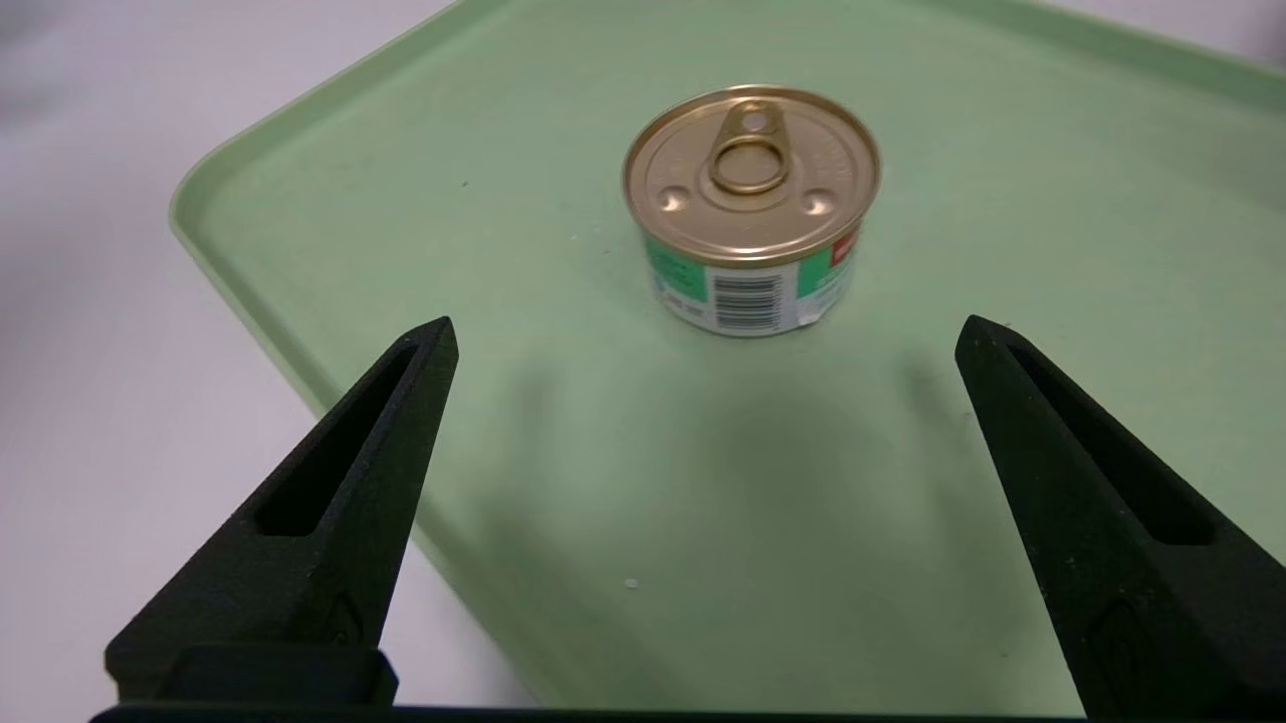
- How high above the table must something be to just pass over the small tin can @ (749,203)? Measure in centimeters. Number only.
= 3.8
